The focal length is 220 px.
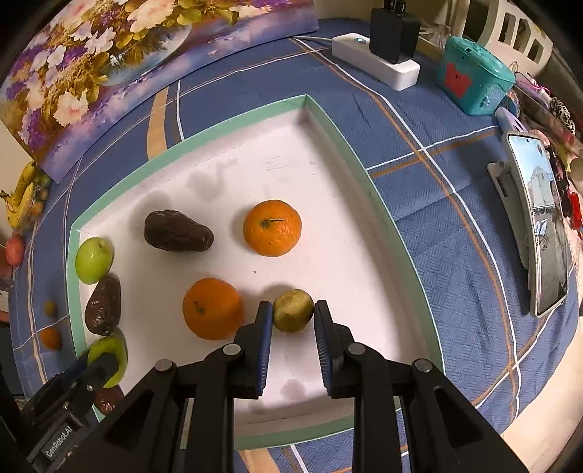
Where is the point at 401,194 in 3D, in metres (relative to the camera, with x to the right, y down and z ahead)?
(0.084, -0.042, 0.151)

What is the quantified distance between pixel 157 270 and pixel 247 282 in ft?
0.27

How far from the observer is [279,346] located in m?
0.14

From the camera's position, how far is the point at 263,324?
0.10 m

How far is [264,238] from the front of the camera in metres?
0.13

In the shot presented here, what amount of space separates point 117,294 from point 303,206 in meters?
0.18

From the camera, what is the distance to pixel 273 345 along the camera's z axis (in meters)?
0.14

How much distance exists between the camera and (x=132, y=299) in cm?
15.9

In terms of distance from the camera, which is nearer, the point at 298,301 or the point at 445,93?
the point at 298,301

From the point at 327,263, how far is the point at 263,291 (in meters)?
0.05

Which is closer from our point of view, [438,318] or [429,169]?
[438,318]

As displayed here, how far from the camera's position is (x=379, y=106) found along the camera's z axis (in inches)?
6.72

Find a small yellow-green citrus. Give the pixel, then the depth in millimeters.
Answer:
(293,311), 120 millimeters

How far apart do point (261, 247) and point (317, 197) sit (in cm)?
5.8

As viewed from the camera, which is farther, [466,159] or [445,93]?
[445,93]

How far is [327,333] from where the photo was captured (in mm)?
87

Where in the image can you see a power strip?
[375, 62]

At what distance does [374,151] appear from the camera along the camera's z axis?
16.3 cm

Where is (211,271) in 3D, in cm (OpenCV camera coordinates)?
(-5.7, 1.5, 15.5)
